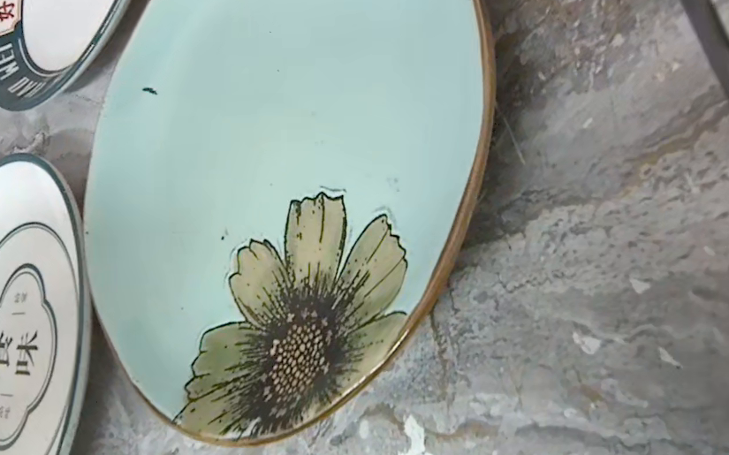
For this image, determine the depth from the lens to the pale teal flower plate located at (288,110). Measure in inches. 9.1 in
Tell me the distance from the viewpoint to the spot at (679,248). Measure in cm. 14.4 cm
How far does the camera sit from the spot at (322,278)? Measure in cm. 20.3 cm
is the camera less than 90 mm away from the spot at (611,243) no
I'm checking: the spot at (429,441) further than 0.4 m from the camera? no
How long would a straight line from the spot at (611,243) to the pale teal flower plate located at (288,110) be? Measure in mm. 131 mm
